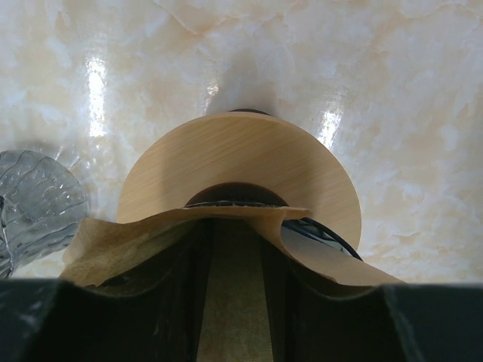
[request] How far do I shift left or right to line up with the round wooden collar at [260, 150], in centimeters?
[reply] 1.2 centimeters to the right, roughly.
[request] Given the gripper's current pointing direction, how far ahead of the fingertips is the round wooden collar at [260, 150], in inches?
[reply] 0.3 inches in the pointing direction.
